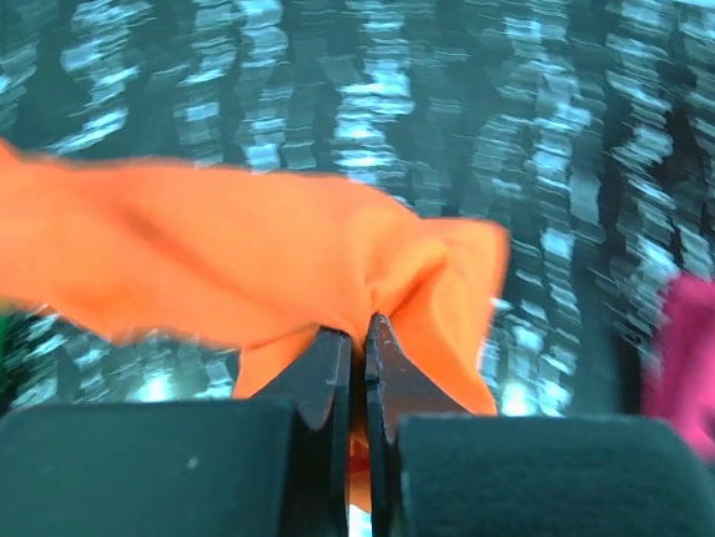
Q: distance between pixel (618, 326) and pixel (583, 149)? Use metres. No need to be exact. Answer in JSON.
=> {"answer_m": 0.20}
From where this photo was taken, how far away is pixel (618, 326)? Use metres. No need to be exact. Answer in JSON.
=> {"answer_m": 0.52}
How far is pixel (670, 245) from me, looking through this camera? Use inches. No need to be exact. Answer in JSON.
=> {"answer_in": 21}
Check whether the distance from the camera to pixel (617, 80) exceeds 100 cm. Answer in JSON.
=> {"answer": false}
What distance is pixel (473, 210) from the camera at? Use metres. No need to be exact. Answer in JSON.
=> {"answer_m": 0.51}
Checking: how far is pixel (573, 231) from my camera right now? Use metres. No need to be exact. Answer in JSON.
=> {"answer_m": 0.53}
